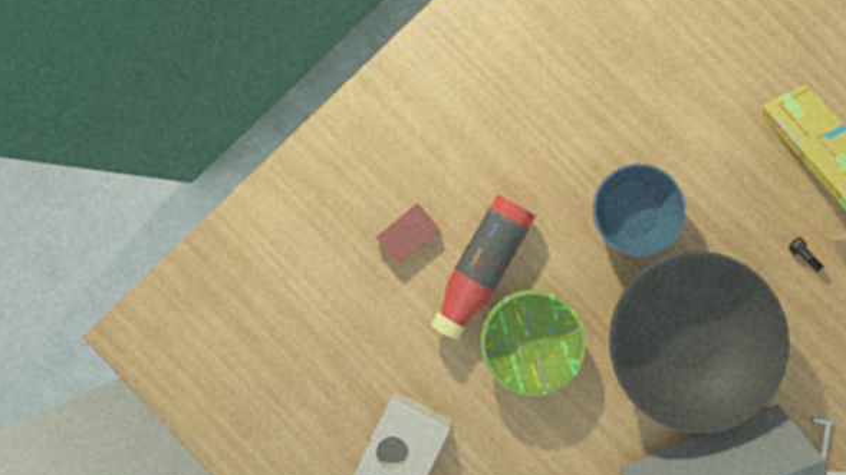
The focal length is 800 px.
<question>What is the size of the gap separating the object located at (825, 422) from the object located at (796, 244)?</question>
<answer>5.6 inches.</answer>
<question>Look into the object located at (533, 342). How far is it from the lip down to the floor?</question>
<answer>1.3 inches.</answer>
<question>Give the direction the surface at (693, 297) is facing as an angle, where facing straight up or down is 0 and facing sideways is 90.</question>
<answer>8°.</answer>
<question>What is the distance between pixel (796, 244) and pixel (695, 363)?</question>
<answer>6.0 inches.</answer>
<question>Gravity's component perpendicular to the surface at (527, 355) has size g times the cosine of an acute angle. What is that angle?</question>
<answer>1°.</answer>
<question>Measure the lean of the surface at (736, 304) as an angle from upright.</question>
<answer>48°.</answer>
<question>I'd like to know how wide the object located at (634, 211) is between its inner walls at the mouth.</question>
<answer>3.3 inches.</answer>
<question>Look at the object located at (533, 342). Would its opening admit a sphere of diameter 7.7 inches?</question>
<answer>No.</answer>
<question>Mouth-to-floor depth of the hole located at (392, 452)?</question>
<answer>1.0 inches.</answer>
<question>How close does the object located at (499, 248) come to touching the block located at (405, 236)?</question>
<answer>1.2 inches.</answer>
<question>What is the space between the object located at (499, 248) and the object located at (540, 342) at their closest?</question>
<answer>0.3 inches.</answer>
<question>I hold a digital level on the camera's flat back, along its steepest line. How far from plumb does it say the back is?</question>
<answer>86°.</answer>
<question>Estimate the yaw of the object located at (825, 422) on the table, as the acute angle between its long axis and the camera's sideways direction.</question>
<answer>80°.</answer>
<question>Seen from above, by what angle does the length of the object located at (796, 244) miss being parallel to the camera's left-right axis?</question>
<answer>46°.</answer>
